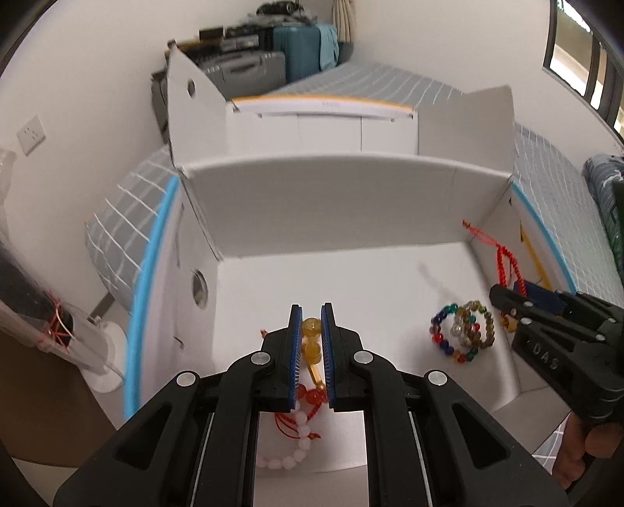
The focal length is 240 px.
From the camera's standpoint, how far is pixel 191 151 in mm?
176

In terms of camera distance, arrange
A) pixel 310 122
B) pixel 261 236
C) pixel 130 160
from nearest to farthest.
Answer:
pixel 261 236
pixel 310 122
pixel 130 160

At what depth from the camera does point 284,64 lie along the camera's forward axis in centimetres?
68.1

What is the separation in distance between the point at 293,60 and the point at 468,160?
80.5 centimetres

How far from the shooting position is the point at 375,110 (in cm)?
35.4

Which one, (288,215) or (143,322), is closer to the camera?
(143,322)

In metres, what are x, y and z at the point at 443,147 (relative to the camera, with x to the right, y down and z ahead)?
(0.213, -0.175, 0.314)

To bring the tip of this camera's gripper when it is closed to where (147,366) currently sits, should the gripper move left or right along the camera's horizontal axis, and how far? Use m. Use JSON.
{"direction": "left", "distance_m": 0.080}

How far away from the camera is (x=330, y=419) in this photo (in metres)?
0.166

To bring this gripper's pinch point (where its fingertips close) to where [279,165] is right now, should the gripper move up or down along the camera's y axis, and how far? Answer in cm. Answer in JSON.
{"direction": "up", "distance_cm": 10.1}

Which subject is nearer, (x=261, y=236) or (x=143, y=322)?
(x=143, y=322)

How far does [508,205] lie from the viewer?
7.81 inches

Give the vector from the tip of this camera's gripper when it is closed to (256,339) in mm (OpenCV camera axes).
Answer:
(-48, 40, 73)

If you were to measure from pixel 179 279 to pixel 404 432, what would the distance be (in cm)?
15.7

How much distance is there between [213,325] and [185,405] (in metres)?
0.166

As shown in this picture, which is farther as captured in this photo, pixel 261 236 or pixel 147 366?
pixel 261 236

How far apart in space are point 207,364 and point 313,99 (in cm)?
39.7

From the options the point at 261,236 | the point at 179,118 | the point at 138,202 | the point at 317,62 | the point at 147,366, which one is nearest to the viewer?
the point at 147,366

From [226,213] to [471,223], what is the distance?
275mm

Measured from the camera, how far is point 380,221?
0.754 ft

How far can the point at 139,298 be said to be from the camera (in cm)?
9.8

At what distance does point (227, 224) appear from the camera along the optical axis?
20.6cm

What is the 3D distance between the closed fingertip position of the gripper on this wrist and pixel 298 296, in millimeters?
100

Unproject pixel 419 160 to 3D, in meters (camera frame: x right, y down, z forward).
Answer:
(0.091, -0.080, 0.174)

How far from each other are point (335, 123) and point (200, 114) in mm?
233

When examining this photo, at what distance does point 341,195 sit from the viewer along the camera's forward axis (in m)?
0.197

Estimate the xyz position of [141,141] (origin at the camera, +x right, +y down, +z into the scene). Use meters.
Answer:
(-0.586, -0.398, 0.610)
